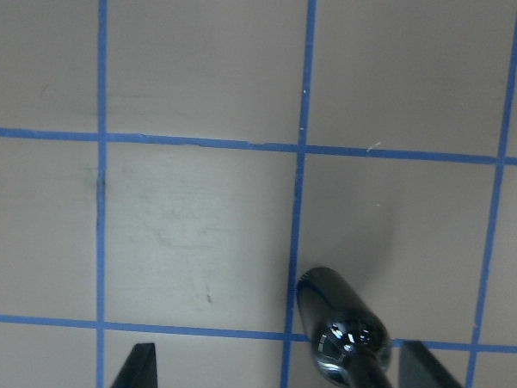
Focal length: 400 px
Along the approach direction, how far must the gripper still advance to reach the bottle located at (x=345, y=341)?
16.9 centimeters

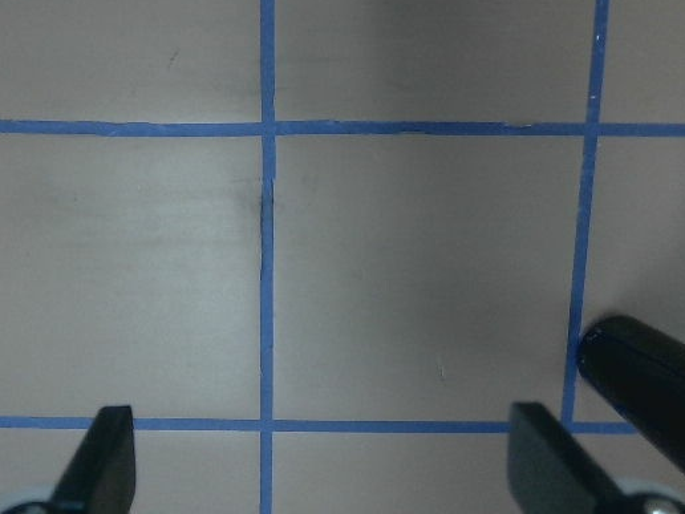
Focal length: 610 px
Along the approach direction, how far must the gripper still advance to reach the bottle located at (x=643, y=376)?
24.1 centimeters

